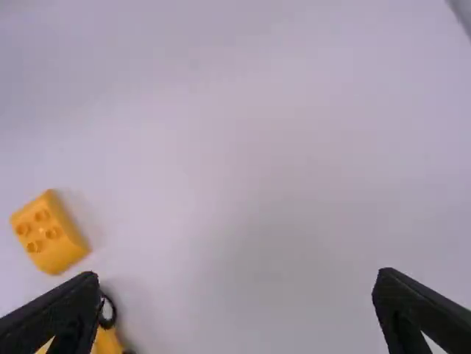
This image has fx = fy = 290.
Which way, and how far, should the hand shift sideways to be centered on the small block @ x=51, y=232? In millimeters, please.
141 millimeters to the left.
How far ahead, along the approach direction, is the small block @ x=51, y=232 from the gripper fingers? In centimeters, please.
10.6 centimeters.
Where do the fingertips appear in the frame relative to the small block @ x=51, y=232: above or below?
Below.
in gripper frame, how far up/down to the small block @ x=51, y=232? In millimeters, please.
57 millimeters down.
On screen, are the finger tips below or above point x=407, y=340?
Above.
